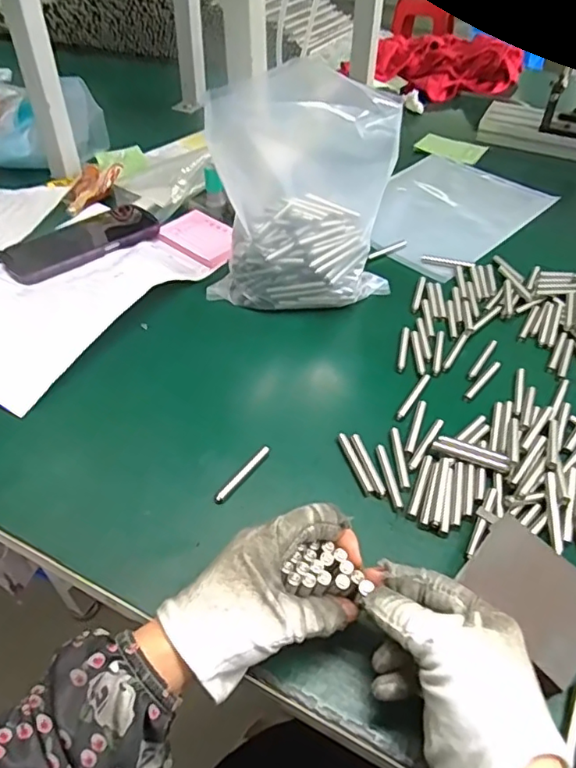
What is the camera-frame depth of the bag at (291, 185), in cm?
52.5
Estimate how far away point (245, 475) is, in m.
0.42
